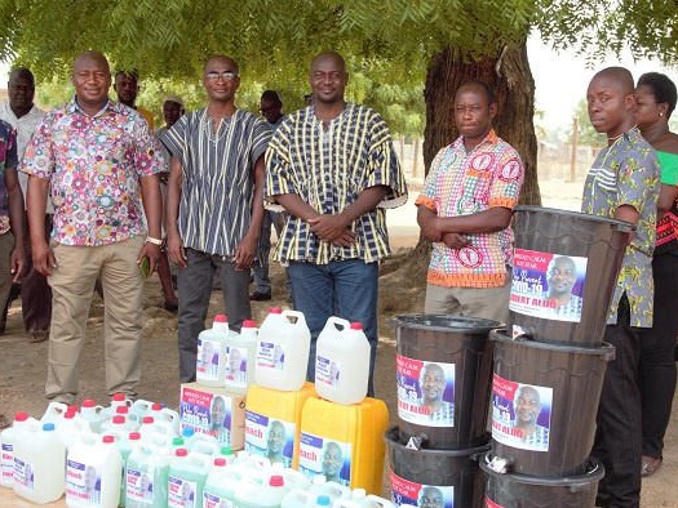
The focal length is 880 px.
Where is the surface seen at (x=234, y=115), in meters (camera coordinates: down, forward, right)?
(-0.86, 5.45, -0.65)

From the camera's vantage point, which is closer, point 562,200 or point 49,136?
point 49,136

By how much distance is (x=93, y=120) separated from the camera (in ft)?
17.4

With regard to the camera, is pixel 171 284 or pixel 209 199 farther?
pixel 171 284

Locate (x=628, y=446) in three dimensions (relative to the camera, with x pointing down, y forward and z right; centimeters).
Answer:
(91, 414, 136)

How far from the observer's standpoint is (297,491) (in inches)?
140

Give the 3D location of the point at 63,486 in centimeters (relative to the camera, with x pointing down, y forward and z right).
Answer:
(116, 435, -137)

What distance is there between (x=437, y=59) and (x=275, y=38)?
2.16 m

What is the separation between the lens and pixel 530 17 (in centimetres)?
387

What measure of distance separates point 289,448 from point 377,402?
1.58 feet

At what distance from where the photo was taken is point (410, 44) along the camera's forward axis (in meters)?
4.85

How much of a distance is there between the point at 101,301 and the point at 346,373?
20.8ft

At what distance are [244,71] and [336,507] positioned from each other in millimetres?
4820

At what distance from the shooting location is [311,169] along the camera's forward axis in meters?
4.95

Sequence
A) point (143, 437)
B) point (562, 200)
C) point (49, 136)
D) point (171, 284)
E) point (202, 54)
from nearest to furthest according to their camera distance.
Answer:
1. point (143, 437)
2. point (49, 136)
3. point (202, 54)
4. point (171, 284)
5. point (562, 200)

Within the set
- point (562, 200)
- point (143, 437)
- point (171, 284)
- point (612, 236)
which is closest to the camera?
point (612, 236)

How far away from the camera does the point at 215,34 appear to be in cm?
602

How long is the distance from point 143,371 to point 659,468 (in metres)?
3.81

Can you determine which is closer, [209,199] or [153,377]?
[209,199]

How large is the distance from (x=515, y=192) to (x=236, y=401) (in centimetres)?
181

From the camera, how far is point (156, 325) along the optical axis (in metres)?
8.30

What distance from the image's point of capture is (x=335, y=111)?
5.01 meters

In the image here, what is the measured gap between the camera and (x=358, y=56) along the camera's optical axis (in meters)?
7.62
